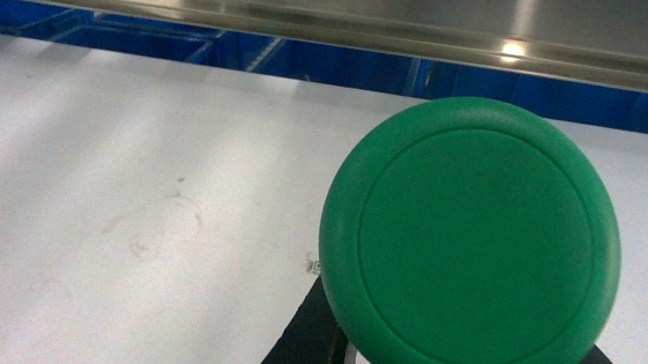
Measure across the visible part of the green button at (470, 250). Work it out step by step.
True size: about 4.2 cm
Endpoints: (319, 250), (620, 250)
Apparent size = 620 - 319 = 301 px
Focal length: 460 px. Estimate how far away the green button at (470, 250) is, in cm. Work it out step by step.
Distance = focal length * true size / apparent size = 460 * 4.2 / 301 = 6.4 cm
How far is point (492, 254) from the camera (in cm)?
6.1
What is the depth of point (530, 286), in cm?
6.0
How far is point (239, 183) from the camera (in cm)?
42.2
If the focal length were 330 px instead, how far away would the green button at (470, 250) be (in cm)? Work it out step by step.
Distance = focal length * true size / apparent size = 330 * 4.2 / 301 = 4.6 cm
